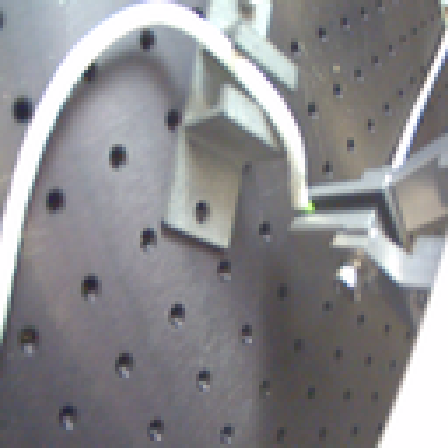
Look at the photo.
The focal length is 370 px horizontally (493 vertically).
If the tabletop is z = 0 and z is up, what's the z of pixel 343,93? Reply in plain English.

It's 0 cm up.

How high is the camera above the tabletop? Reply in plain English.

It's 12 cm up.

